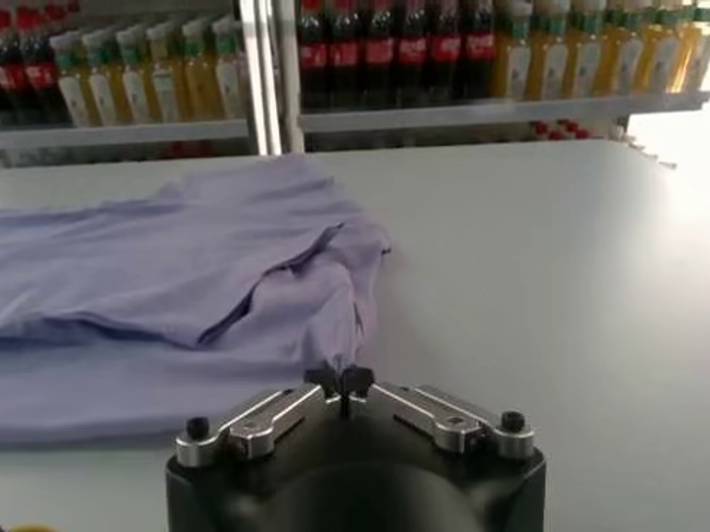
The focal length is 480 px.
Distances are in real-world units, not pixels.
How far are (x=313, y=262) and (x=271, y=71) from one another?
717 millimetres

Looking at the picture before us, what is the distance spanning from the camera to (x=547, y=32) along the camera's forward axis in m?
1.006

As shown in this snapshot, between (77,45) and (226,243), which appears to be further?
(77,45)

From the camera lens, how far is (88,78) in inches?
41.01

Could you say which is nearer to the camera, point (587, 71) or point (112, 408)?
point (112, 408)

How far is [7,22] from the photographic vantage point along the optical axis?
1.069m

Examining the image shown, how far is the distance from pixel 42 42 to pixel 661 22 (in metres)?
1.300

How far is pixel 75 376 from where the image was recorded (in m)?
0.264

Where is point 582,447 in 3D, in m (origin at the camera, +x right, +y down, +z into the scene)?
(0.104, 0.083, 0.224)

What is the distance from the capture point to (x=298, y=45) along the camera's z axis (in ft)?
3.321

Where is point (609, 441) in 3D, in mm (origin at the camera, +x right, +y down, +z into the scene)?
(118, 81, 227)

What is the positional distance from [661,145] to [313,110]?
958 millimetres

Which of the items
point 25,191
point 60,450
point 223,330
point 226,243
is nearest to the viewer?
point 60,450

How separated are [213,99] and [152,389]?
93.8 centimetres

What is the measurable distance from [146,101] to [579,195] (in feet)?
3.134

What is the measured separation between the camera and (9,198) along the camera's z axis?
0.511m

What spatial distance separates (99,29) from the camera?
3.551 ft

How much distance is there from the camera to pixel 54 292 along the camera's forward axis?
0.335 meters

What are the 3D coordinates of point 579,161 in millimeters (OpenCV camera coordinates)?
(247, -116, 546)

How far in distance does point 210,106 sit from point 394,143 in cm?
48.2

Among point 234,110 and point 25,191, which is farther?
point 234,110

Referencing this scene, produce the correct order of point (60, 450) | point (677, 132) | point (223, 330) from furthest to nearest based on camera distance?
1. point (677, 132)
2. point (223, 330)
3. point (60, 450)

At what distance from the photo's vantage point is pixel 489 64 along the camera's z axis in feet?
3.407
